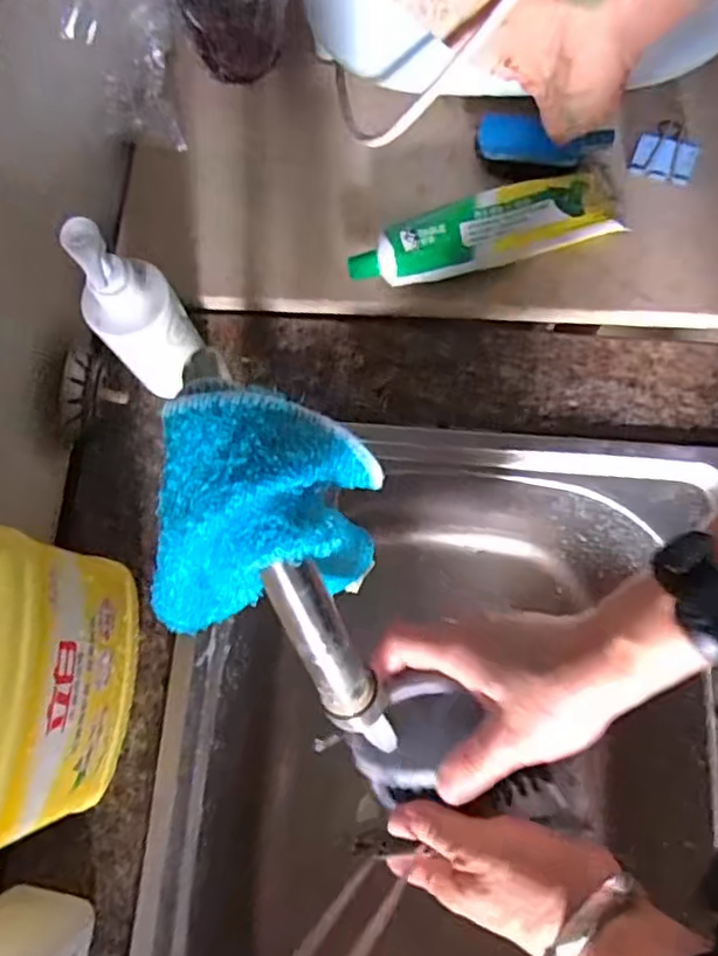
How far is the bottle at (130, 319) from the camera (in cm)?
42.7
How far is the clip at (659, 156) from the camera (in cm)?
50.3
